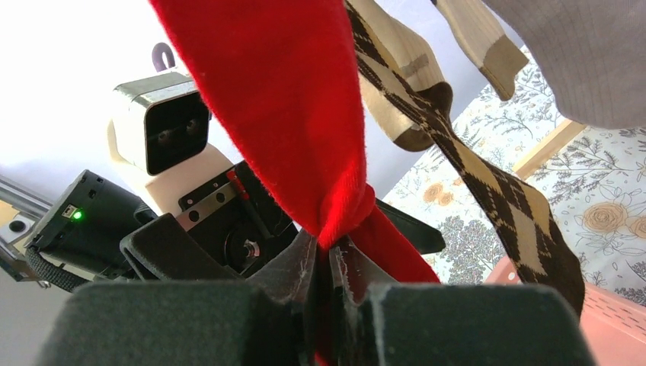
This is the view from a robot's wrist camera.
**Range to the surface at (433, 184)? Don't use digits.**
Sixty-three centimetres

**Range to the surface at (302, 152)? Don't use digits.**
Ten centimetres

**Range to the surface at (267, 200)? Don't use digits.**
Twenty centimetres

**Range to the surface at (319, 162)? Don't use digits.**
Ten centimetres

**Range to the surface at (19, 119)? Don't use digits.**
Sixty-three centimetres

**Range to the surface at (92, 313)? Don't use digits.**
Three centimetres

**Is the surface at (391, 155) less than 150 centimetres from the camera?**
Yes

